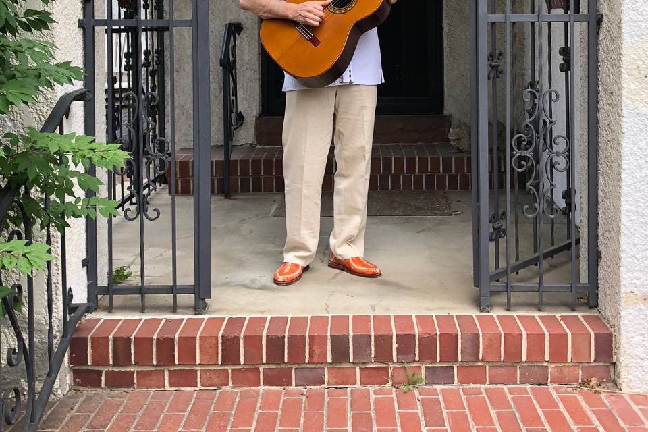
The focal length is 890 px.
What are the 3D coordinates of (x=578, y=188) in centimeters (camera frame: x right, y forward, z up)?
(145, 505, 16)

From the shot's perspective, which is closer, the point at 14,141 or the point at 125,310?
the point at 14,141

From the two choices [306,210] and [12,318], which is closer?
[12,318]

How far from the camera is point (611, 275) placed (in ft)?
11.2

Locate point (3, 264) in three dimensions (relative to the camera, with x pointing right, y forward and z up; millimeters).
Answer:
(-884, 2441, -135)

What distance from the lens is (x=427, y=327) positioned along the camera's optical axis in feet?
11.1

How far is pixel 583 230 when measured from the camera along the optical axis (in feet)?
12.1

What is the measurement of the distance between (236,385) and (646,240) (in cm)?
164

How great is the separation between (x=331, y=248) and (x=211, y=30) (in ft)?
9.77

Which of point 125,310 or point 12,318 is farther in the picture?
point 125,310

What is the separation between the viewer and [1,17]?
8.72ft

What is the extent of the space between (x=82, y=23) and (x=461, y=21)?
365cm

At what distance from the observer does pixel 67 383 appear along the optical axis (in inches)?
134

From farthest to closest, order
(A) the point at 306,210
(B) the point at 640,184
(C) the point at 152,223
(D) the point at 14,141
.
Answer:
(C) the point at 152,223 > (A) the point at 306,210 > (B) the point at 640,184 > (D) the point at 14,141

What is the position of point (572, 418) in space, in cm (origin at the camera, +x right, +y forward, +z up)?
(87, 310, -71)

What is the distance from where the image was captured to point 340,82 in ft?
12.8

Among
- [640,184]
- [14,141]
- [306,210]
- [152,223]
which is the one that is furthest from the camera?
[152,223]

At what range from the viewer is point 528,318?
3.47 meters

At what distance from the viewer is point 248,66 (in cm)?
662

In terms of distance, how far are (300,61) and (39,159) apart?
4.47 ft

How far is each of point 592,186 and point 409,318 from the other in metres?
0.90

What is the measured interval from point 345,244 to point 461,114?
2734 mm

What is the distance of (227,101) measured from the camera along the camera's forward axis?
5863 mm
